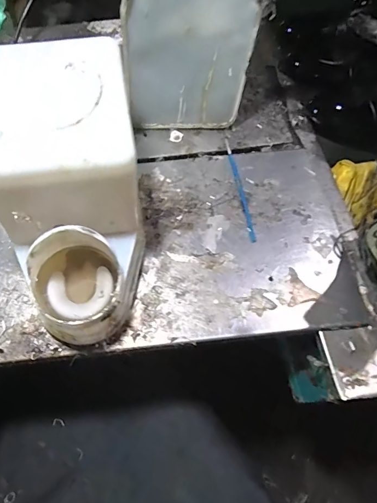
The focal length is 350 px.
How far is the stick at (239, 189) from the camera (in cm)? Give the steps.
Endpoints: (226, 137), (254, 242)
Real size ≈ 13.4 cm
Apparent size = sqrt((254 - 226)^2 + (242 - 137)^2) = 109 px
Distance from the camera = focal length * real size / apparent size = 350 * 13.4 / 109 = 43.0 cm
